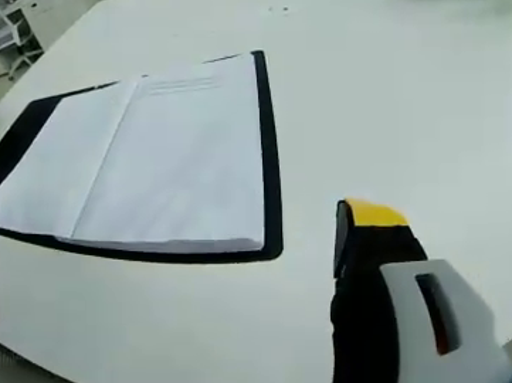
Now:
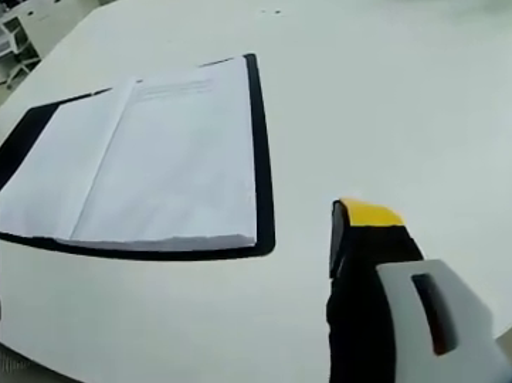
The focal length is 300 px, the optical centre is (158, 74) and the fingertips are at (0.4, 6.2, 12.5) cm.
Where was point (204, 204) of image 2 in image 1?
[211, 205]
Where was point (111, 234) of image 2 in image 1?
[114, 234]
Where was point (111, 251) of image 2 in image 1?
[113, 251]
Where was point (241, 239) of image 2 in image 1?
[249, 242]
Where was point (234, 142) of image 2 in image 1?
[242, 141]
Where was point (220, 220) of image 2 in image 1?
[226, 222]
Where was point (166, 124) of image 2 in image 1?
[172, 120]
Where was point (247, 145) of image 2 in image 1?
[255, 144]
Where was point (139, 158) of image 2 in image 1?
[144, 155]
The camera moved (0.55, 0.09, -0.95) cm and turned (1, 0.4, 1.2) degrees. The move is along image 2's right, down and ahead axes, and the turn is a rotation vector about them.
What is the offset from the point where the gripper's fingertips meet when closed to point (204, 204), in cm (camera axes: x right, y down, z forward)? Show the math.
In image 1: (211, 205)
Lens distortion: too large to triangulate
Estimated depth: about 25.1 cm
Right of the camera: about 4.2 cm
Down from the camera: about 11.8 cm
From the fingertips = (right, down, depth) - fingertips = (4.2, 11.8, 25.1) - (0.4, 6.2, 12.5) = (3.8, 5.6, 12.6) cm
If I closed now, would that point be between the fingertips? no
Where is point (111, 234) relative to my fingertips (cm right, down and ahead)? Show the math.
In image 1: (114, 234)
Lens distortion: too large to triangulate
Estimated depth: about 25.9 cm
Right of the camera: about -4.5 cm
Down from the camera: about 15.6 cm
From the fingertips = (right, down, depth) - fingertips = (-4.5, 15.6, 25.9) - (0.4, 6.2, 12.5) = (-4.9, 9.4, 13.4) cm
If I closed now, would that point be between the fingertips? no
